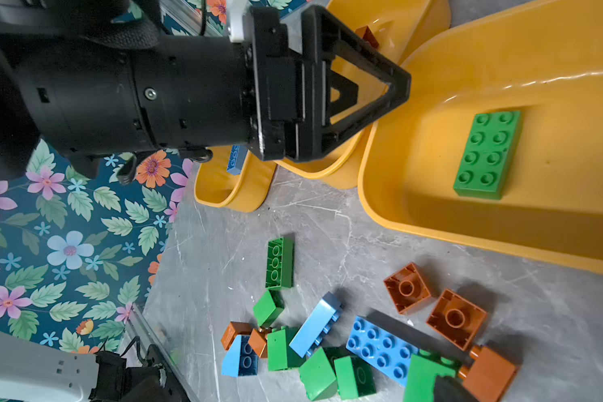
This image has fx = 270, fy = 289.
Scanning the image from left to right, is the blue brick near <371, 343> passed before the green lego near <493, 137>? -> Yes
In a left-right mirrored copy of the photo, which side of the green lego near <493, 137> is the blue brick near <371, 343> on, left or right? -> Right
To crop the green lego near <493, 137> out of the photo while keeping the blue brick near <371, 343>, which edge should you trim from: bottom or top? -> Top
